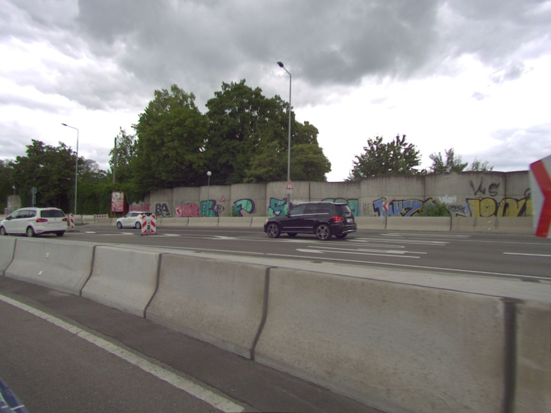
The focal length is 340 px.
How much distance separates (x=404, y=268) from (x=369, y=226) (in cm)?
592

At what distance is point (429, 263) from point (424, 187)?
18.3 metres

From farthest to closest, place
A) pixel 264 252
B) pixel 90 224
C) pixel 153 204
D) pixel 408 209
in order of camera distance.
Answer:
1. pixel 153 204
2. pixel 90 224
3. pixel 408 209
4. pixel 264 252

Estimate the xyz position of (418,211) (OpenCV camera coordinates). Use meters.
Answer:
(10.28, 0.32, 25.13)

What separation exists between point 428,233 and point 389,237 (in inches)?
130

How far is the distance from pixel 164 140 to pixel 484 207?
3025 centimetres

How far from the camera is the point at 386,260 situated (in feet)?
30.8

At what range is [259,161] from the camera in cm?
3443

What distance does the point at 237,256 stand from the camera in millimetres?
10529

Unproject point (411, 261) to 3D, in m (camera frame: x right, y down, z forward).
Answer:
(3.46, 1.37, 8.88)

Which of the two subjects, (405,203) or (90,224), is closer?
(405,203)

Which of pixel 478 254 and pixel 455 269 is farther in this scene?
pixel 478 254

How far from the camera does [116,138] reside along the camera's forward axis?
6815 centimetres

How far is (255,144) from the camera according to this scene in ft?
135

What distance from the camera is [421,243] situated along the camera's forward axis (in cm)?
1303

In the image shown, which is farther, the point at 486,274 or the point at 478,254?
the point at 478,254

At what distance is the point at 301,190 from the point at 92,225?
912 inches

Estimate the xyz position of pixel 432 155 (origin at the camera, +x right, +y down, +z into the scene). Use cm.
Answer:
(1122, -358, 2511)

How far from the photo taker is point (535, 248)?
11117 millimetres

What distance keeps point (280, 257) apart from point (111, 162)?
6706cm

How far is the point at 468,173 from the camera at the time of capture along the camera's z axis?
75.1 feet

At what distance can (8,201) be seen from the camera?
5553 cm

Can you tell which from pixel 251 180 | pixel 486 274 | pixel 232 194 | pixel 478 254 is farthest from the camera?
pixel 232 194
